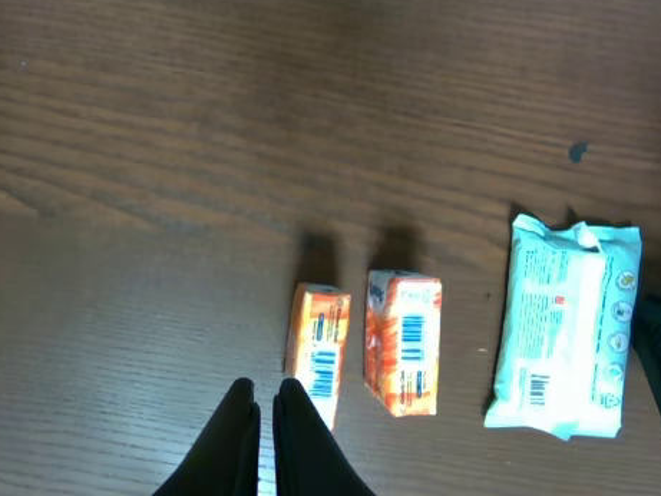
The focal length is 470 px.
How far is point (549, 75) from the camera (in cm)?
30.0
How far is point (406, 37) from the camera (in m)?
0.296
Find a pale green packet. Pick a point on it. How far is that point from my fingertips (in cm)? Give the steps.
Where the fingertips would meet: pixel (257, 403), depth ≈ 9.5 cm
Pale green packet: pixel (575, 265), depth ≈ 28.9 cm
Ahead = object depth - fingertip depth = 28.9 - 9.5 = 19.4 cm
Right of the fingertips ≈ 19.7 cm
Down from the fingertips ≈ -1.7 cm
Distance = √(ahead² + right² + down²) = √(19.4² + 19.7² + (-1.7)²) = 27.7 cm
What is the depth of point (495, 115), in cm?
29.9
